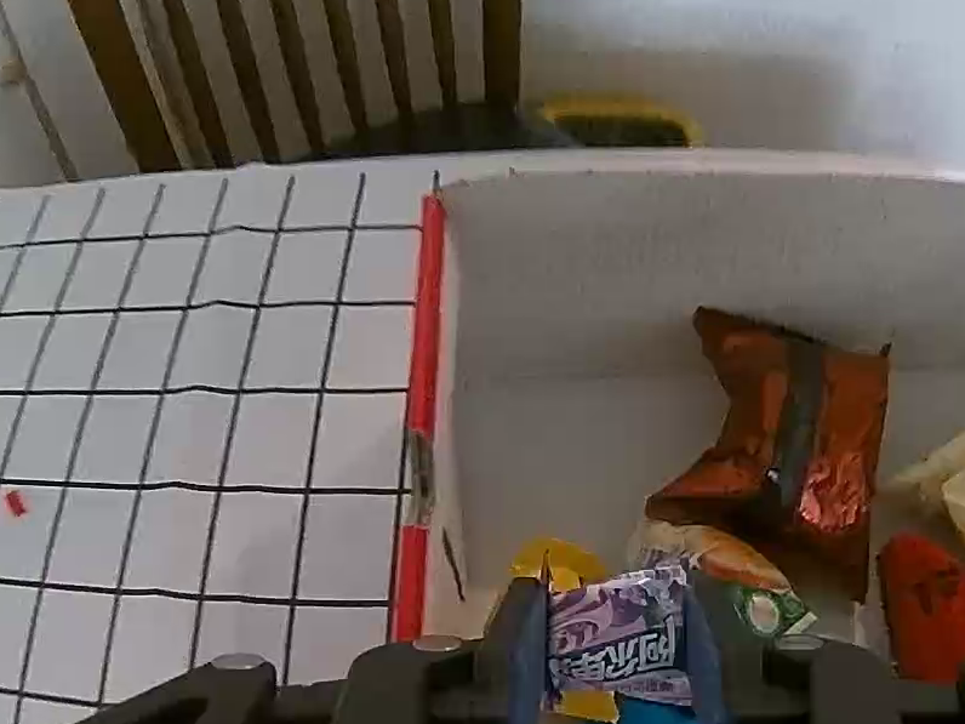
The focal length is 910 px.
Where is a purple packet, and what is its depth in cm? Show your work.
Position in the image: (621, 628)
Edge pixels: (614, 577), (620, 692)
Size in the image = √((620 - 614)² + (692 - 577)²) = 115 px
Actual size ≈ 1.9 cm
Depth = focal length · actual size / size in the image = 910 · 1.9 / 115 = 15.0 cm
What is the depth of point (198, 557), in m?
0.325
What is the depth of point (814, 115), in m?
1.256
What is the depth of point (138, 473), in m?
0.343
